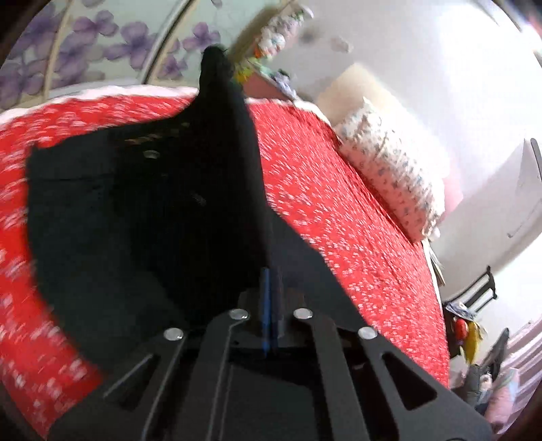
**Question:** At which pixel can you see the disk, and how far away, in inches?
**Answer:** I'd need a view that shows the disk, and this one doesn't.

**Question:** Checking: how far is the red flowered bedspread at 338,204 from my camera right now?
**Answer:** Its depth is about 21.7 inches.

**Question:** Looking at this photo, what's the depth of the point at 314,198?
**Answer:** Somewhere near 18.1 inches.

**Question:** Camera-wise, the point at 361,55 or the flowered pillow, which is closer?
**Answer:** The flowered pillow sits closer.

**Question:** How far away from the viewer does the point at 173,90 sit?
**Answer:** It's roughly 14.0 inches from the lens.

